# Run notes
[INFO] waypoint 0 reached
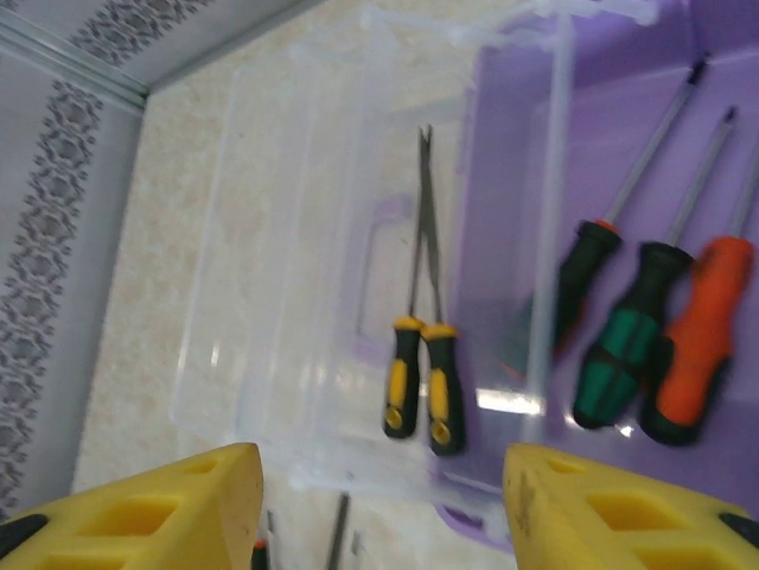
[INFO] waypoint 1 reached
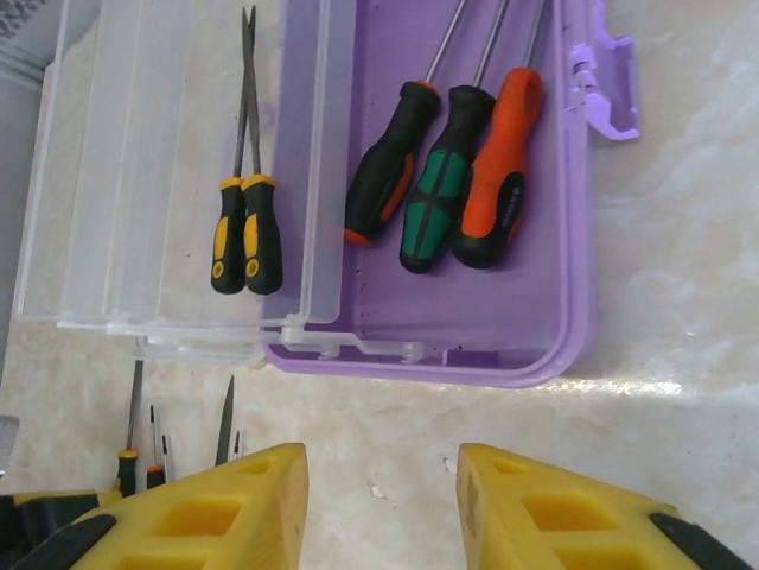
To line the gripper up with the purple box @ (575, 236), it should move 6.4 centimeters to the right and 2.1 centimeters up.
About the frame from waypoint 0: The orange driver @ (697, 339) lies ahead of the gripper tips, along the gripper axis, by 10.9 centimeters.
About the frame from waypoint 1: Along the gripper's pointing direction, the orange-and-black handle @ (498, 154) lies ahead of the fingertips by 16.0 centimeters.
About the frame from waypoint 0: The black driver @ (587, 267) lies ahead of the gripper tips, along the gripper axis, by 16.3 centimeters.
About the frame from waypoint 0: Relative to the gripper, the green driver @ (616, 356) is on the right.
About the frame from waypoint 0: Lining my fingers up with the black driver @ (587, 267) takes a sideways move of 11.3 centimeters to the right.
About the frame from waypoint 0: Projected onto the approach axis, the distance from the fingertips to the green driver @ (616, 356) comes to 12.1 centimeters.
